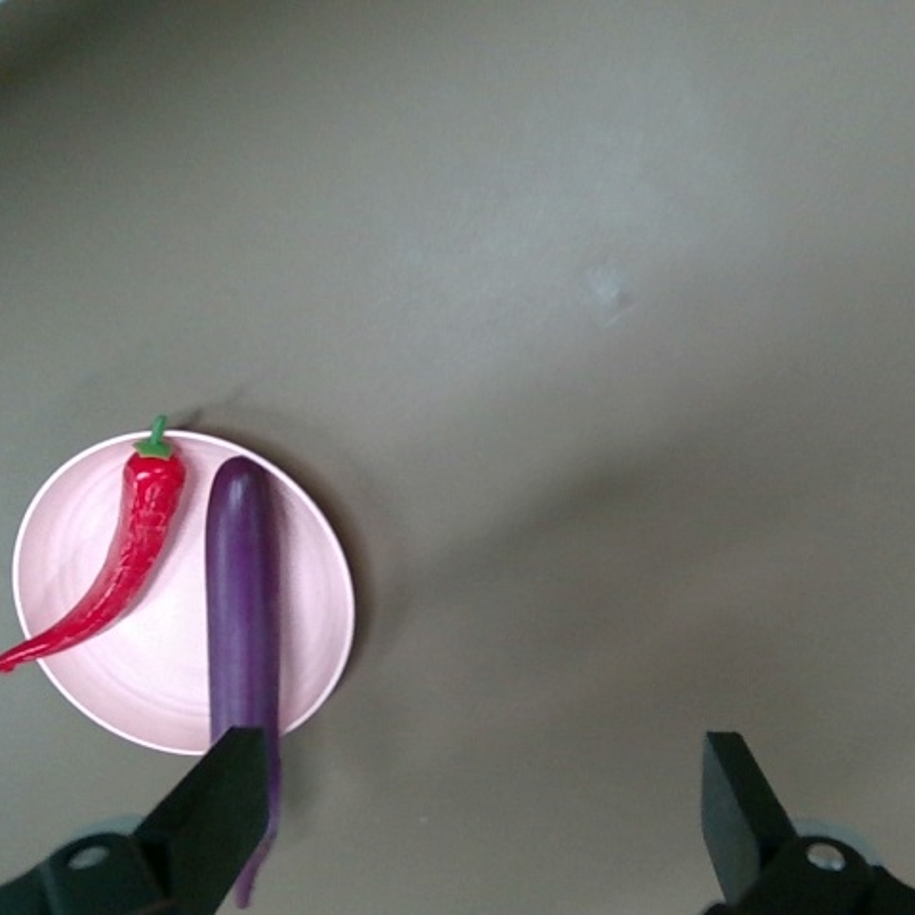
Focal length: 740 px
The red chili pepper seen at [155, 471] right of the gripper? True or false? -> false
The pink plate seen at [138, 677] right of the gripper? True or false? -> false
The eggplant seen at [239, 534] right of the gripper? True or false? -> false
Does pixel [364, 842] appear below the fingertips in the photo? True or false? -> True.
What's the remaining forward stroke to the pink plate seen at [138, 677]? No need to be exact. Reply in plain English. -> Along where the gripper points, the separation between its tips and the pink plate seen at [138, 677] is 0.28 m.
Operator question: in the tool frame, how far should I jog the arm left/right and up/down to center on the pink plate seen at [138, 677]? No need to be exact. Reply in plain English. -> Aligning the claw with the pink plate seen at [138, 677] in the tool frame takes 0.24 m to the left and 0.09 m down.
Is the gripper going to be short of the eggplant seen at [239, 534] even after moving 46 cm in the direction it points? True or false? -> false
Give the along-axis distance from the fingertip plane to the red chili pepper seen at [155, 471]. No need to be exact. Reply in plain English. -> The along-axis distance from the fingertips to the red chili pepper seen at [155, 471] works out to 0.24 m.
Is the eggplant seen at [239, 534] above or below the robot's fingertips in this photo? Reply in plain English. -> In the photo, the eggplant seen at [239, 534] is above the robot's fingertips.
